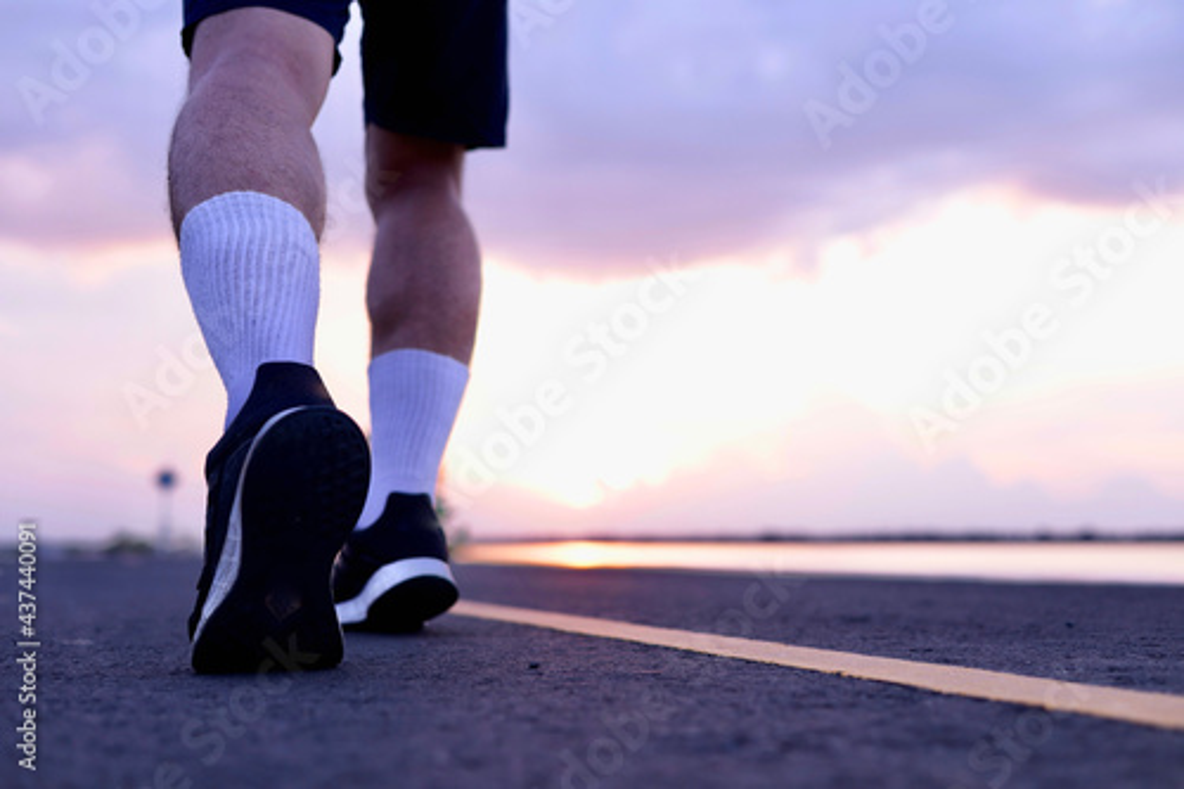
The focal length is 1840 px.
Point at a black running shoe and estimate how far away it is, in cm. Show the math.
Position in the image: (278, 527)
Opposite edges: (252, 671), (304, 366)
Apparent size = √((304 - 252)² + (671 - 366)²) = 309 px
Actual size ≈ 22.3 cm
Distance = focal length · actual size / apparent size = 1840 · 22.3 / 309 = 132.8 cm
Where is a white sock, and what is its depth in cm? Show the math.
Position in the image: (252, 285)
Opposite edges: (237, 413), (242, 193)
Apparent size = √((242 - 237)² + (413 - 193)²) = 220 px
Actual size ≈ 17.0 cm
Distance = focal length · actual size / apparent size = 1840 · 17.0 / 220 = 142.2 cm
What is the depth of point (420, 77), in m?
1.89
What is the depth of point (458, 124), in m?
1.93
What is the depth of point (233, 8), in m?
1.52
